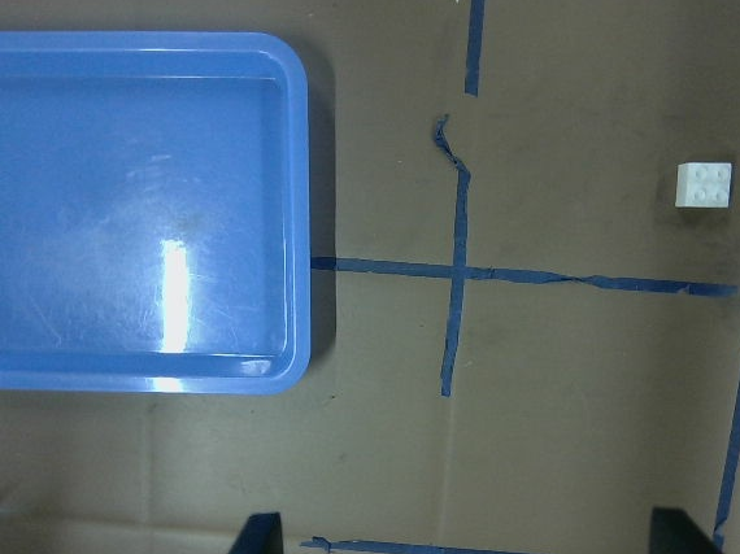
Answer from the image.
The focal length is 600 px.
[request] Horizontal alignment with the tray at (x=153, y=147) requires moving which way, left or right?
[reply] left
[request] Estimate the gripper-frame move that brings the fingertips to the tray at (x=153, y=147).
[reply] left by 217mm, up by 146mm and forward by 323mm
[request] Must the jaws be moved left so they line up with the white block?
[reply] no
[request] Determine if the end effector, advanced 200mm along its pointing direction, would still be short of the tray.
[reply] yes
